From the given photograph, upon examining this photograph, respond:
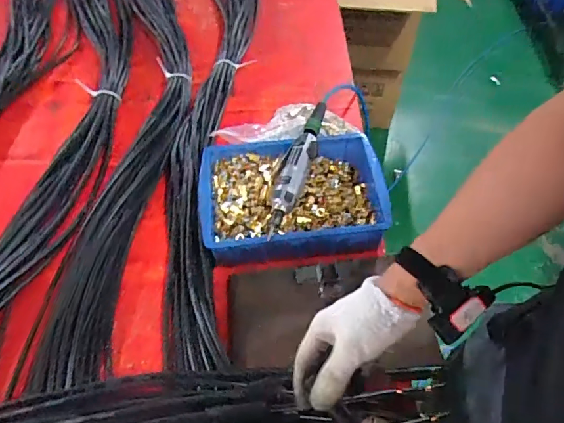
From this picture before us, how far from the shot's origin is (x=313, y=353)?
1.511ft

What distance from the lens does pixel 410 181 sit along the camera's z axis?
74.27 inches

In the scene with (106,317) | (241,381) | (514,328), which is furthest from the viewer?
(106,317)

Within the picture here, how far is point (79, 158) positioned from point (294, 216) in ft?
1.380

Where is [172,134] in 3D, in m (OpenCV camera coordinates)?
(-0.217, -0.152, 0.892)

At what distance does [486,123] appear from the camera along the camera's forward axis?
2.296 m

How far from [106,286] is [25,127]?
0.419 m

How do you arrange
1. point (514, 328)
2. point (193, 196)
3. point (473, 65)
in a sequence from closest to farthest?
1. point (514, 328)
2. point (193, 196)
3. point (473, 65)

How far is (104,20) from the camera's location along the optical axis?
1070mm

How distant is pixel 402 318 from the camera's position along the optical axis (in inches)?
16.97

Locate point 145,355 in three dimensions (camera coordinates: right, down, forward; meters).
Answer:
(-0.195, 0.206, 0.645)

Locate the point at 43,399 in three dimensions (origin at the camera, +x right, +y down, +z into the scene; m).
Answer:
(-0.307, 0.241, 0.585)

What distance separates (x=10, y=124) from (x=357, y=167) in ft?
2.317

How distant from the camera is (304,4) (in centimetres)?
127.0

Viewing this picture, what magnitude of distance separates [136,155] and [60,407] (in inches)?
18.80

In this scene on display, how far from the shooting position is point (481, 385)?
21.80 inches

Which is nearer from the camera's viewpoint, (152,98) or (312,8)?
(152,98)

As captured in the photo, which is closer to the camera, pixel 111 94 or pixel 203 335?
pixel 203 335

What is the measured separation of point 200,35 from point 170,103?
292mm

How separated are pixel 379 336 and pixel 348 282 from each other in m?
0.268

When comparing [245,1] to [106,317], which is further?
[245,1]

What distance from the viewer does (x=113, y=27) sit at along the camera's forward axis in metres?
1.057

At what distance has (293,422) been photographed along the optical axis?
0.534 m
